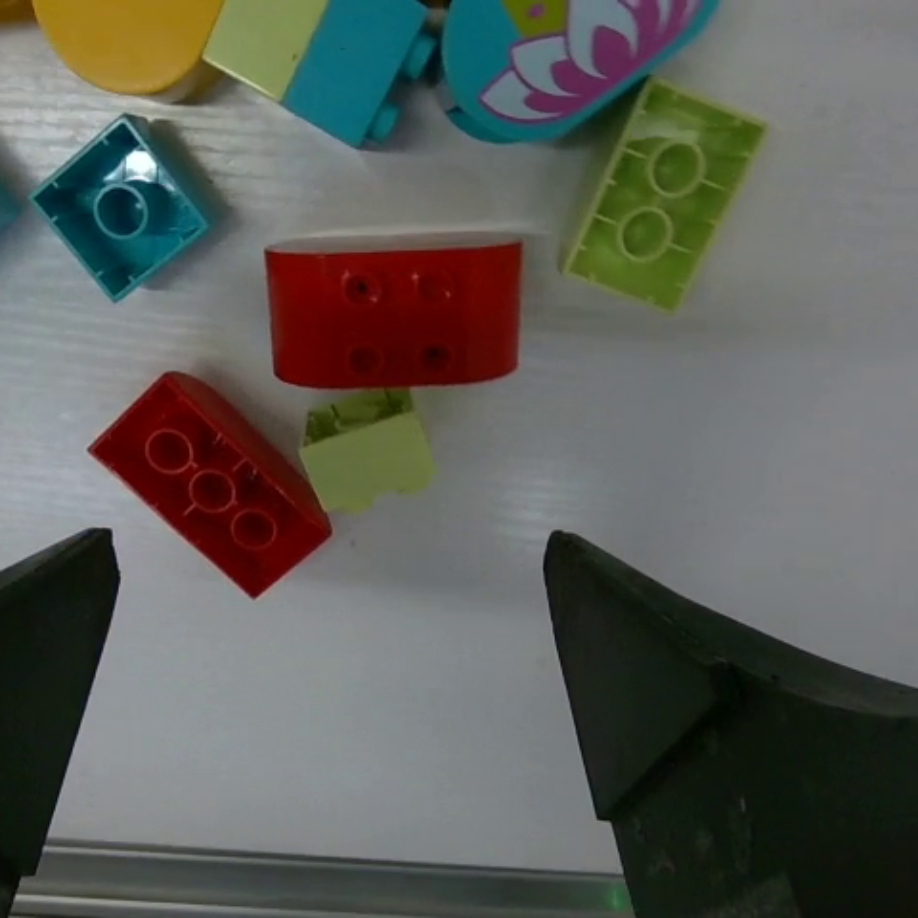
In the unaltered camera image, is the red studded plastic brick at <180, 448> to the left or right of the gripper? left
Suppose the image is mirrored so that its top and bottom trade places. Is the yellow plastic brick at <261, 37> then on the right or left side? left
